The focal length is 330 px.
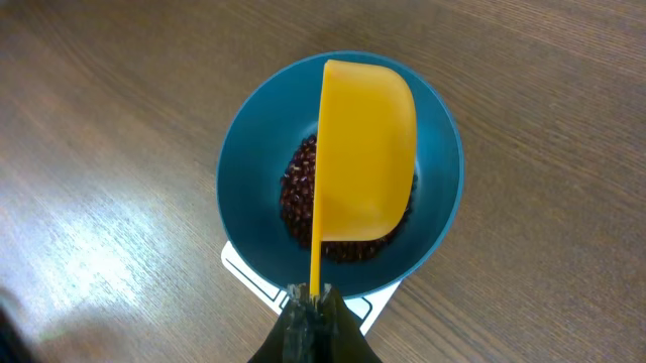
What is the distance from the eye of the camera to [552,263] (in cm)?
25.6

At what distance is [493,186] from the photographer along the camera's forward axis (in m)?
0.280

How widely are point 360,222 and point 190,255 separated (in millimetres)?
297

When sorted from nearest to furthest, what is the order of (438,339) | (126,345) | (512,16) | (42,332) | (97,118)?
(438,339) < (512,16) < (126,345) < (42,332) < (97,118)

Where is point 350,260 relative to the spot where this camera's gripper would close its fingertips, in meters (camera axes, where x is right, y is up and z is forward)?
(0.024, -0.028, 0.163)

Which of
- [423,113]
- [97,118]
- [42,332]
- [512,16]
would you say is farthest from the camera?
[97,118]

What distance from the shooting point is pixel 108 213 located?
1.303 ft

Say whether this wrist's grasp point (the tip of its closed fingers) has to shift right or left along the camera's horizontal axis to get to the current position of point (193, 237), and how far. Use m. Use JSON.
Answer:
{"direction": "left", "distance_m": 0.137}

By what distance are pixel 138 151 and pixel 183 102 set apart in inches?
3.27

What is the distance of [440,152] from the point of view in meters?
0.222

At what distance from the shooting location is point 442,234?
7.44 inches

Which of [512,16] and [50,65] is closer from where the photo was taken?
[512,16]

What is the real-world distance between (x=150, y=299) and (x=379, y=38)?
1.220 feet

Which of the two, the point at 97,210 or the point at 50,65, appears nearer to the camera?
the point at 97,210

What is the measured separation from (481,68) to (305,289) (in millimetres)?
300

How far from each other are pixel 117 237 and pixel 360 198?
383mm

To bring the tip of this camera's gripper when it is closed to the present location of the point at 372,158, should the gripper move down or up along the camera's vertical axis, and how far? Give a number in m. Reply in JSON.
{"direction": "up", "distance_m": 0.042}

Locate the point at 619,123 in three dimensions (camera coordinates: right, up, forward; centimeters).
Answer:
(24.3, 4.7, 26.4)

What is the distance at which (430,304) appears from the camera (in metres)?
0.274

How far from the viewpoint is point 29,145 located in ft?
1.536

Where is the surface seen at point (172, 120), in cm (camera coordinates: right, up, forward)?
(-18.1, 7.4, 40.0)

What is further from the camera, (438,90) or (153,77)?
(153,77)

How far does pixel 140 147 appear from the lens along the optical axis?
0.405 meters

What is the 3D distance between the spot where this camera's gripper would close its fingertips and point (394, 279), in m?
0.109

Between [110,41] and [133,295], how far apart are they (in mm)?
358

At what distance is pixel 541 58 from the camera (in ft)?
0.958

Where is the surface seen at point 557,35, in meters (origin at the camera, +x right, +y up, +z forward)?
(0.214, 0.131, 0.292)
